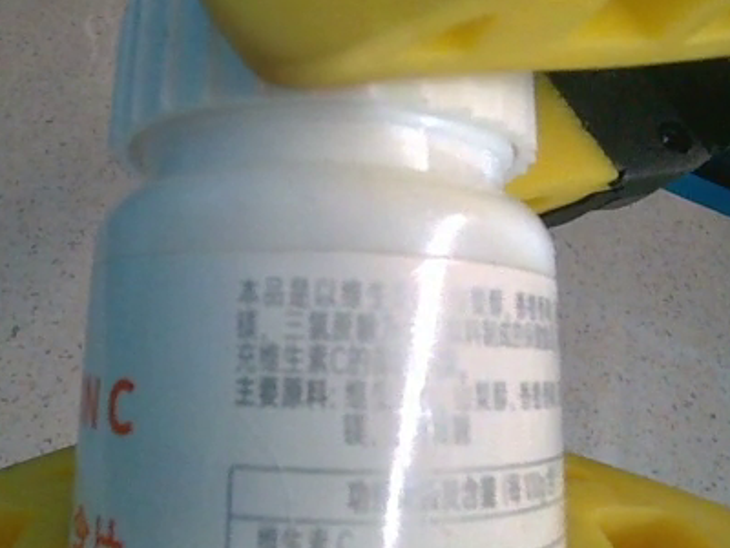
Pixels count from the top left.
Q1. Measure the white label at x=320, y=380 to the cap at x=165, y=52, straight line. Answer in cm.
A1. 3.0

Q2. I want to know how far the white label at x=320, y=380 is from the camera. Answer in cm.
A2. 5.1

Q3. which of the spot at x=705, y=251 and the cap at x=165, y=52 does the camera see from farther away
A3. spot at x=705, y=251

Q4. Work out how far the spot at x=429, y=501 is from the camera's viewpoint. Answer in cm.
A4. 5.2

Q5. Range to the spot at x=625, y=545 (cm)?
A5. 7.3

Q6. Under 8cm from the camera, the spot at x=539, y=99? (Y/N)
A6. N

